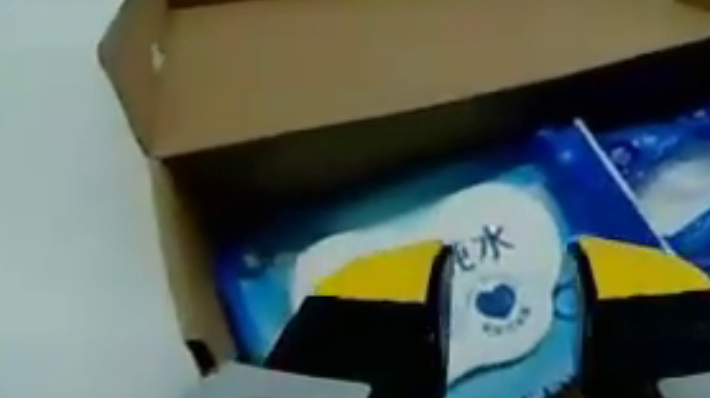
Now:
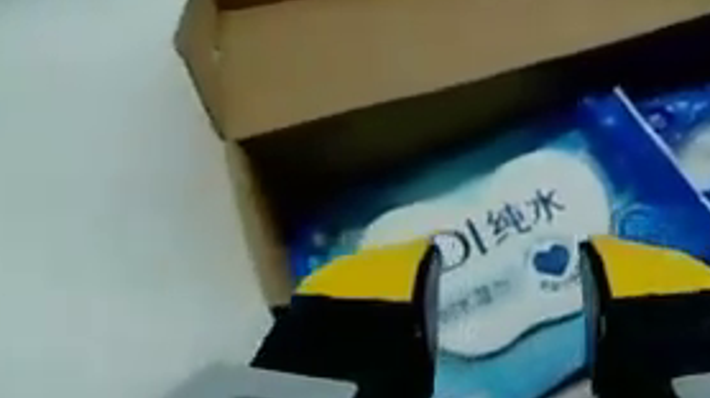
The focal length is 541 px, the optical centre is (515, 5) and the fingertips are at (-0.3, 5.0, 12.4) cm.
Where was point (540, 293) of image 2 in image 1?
[483, 336]
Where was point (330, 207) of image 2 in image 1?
[264, 230]
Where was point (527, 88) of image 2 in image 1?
[484, 115]
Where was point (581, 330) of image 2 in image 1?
[525, 372]
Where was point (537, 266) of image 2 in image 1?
[480, 307]
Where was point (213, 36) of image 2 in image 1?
[157, 38]
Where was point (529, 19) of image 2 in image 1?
[495, 37]
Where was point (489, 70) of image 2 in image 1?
[445, 94]
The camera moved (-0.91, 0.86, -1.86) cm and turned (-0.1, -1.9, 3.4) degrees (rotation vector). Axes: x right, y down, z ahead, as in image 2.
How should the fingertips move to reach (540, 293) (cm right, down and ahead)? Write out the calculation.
In image 1: (483, 336)
Lens distortion: too large to triangulate
Depth ≈ 19.7 cm
Right of the camera ≈ 1.0 cm
Down from the camera ≈ 11.7 cm
Offset = (right, down, depth) - fingertips = (1.0, 11.7, 19.7) - (-0.3, 5.0, 12.4) = (1.3, 6.7, 7.3) cm
If I closed now, would that point be between the fingertips? no
